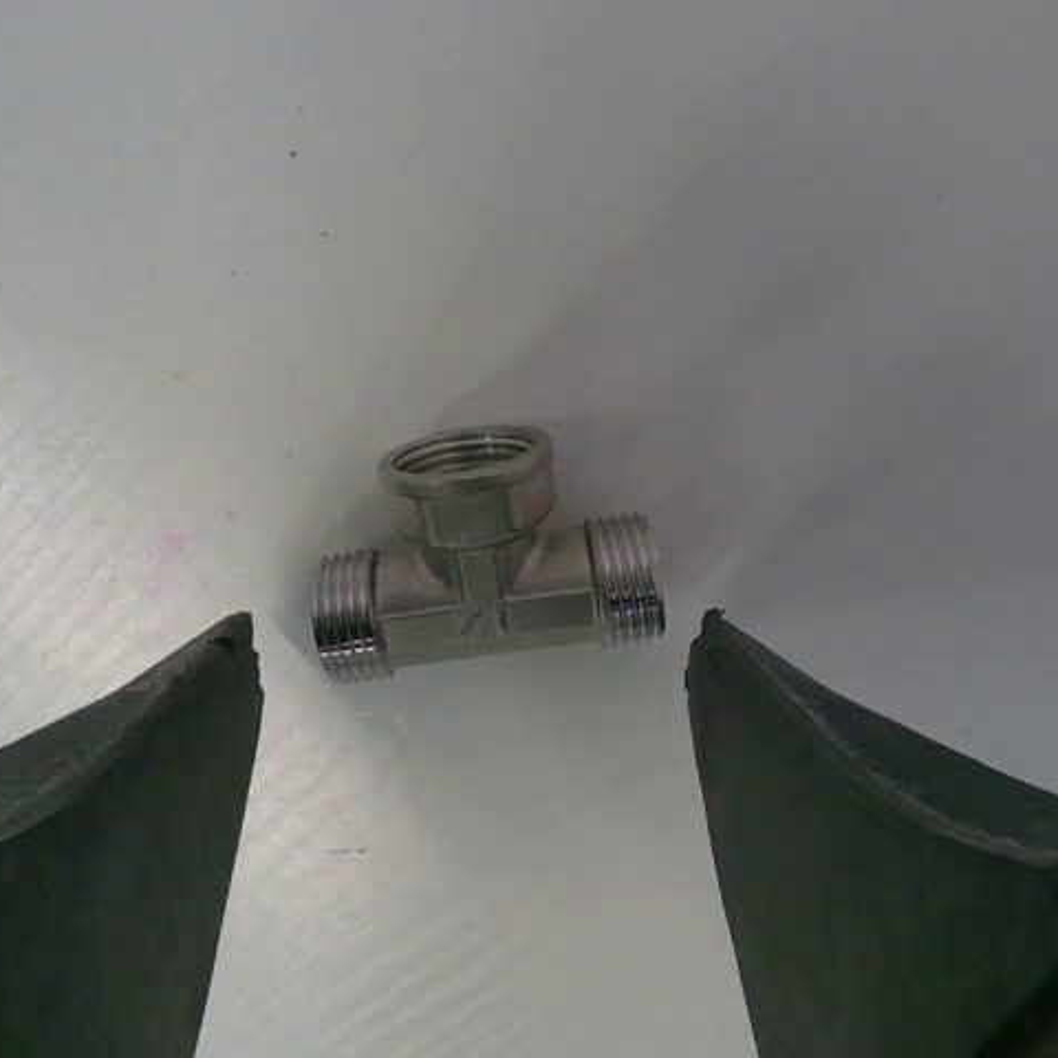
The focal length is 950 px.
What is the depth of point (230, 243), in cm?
14.6
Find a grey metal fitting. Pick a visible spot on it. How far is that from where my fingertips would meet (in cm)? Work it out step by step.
Where the fingertips would meet: pixel (476, 637), depth: about 14.9 cm
Grey metal fitting: pixel (501, 585), depth: about 13.5 cm
Forward = object depth - fingertip depth = 13.5 - 14.9 = -1.4 cm
Right of the fingertips: about 0.4 cm
Down from the fingertips: about -0.9 cm
Straight-line distance = sqrt(forward^2 + right^2 + down^2) = sqrt((-1.4)^2 + 0.4^2 + (-0.9)^2) = 1.7 cm
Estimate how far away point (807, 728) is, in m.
0.099
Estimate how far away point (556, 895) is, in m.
0.168
